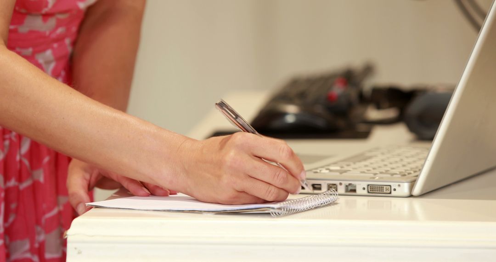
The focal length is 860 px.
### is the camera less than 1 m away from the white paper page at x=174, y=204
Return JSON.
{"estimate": true}

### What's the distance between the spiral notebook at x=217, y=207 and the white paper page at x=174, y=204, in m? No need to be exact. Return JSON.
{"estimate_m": 0.04}

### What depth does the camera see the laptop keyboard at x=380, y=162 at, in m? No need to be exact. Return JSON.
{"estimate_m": 0.82}

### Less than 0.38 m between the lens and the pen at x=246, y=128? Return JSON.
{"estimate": false}

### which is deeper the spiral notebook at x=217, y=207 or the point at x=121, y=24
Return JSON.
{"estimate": "point at x=121, y=24"}

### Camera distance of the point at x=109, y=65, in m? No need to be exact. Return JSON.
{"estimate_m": 0.93}

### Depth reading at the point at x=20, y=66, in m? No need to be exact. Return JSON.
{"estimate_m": 0.66}

